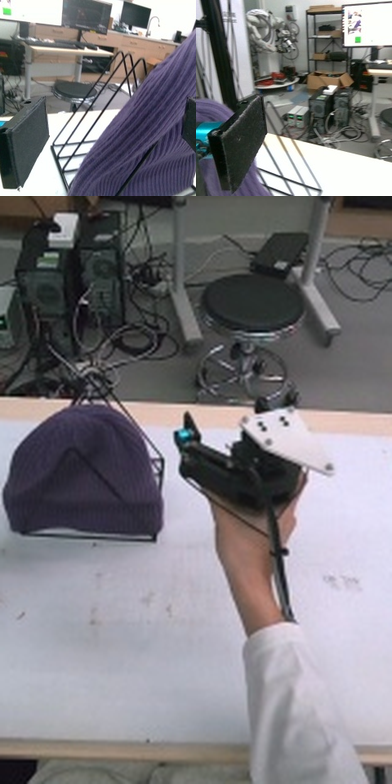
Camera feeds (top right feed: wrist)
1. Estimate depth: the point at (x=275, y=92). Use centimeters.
About 298 centimeters
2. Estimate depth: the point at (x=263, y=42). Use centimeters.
About 270 centimeters
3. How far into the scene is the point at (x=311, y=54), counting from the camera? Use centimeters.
About 341 centimeters
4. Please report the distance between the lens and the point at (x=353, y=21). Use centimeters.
About 151 centimeters
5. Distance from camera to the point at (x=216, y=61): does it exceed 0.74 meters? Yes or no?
Yes
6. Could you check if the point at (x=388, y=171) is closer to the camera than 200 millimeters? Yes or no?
No
